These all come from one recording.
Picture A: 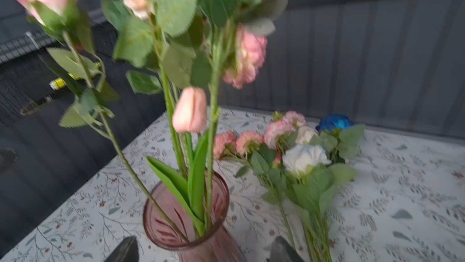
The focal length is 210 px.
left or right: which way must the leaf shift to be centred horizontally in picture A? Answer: right
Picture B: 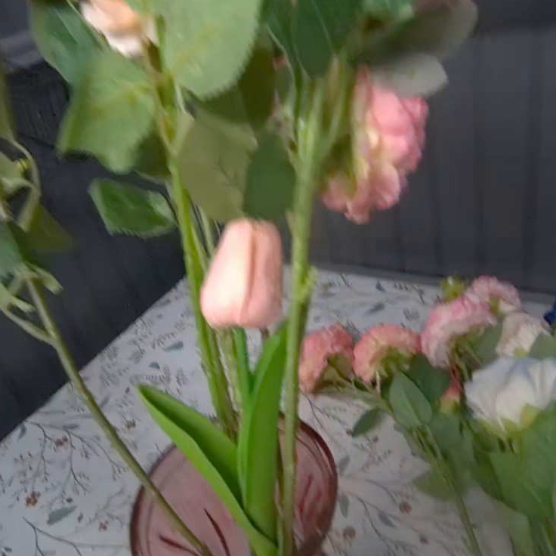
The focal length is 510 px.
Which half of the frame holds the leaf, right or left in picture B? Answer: left
